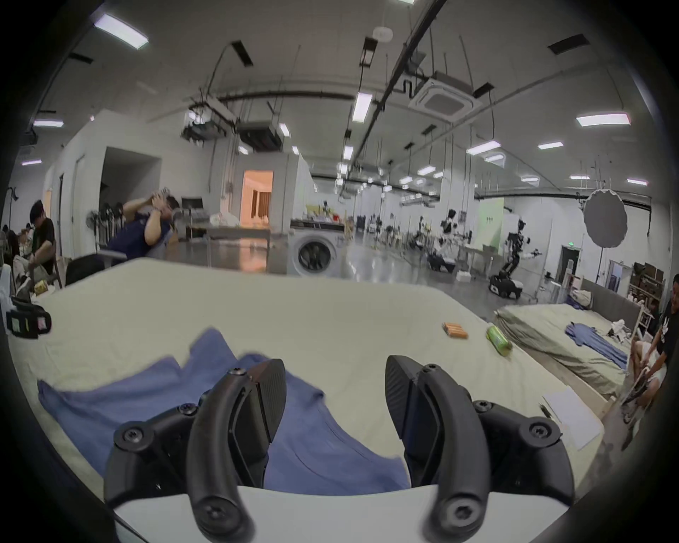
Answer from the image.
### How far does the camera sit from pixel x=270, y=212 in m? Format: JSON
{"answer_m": 6.59}

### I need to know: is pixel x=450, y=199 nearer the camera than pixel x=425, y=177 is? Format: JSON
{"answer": true}

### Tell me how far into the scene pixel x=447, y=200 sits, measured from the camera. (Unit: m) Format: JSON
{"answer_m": 6.11}

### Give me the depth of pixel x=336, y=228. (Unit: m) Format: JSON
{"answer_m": 2.08}

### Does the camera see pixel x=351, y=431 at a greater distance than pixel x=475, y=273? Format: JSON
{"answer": false}

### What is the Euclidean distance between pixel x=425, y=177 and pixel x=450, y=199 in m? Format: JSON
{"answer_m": 2.32}

